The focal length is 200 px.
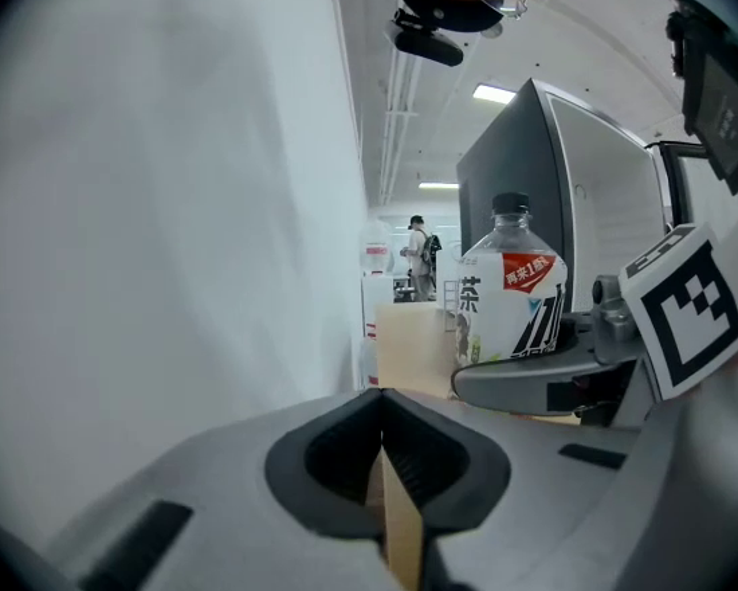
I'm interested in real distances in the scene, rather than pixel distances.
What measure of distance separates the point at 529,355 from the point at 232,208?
0.934 ft

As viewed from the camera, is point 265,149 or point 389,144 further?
point 389,144

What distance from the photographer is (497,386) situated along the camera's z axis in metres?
0.103

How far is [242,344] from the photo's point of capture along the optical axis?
19.5 cm

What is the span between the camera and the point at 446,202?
14.493ft

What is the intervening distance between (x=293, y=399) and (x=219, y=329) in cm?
19.8

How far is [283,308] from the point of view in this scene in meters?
0.301

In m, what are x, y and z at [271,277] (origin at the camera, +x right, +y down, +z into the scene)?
(-0.136, -0.025, 0.268)

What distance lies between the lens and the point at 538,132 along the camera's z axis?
7.07 inches

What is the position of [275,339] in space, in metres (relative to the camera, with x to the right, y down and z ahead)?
(-0.132, 0.062, 0.271)

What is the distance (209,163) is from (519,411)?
0.301 metres

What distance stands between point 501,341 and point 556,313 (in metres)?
0.043

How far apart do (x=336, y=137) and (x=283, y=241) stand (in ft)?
2.368

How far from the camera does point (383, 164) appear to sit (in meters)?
3.115

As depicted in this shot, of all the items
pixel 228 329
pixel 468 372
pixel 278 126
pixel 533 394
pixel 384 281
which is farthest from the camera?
pixel 384 281

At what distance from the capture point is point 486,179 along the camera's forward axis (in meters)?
0.350

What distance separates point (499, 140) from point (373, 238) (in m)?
1.585

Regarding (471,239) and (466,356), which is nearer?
(466,356)

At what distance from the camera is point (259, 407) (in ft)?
0.685

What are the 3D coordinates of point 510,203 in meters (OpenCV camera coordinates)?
(0.103, -0.067, 0.121)

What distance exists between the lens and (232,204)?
17.7 cm

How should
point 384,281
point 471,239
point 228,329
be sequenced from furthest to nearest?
point 384,281, point 471,239, point 228,329

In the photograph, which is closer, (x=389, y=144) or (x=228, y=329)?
(x=228, y=329)
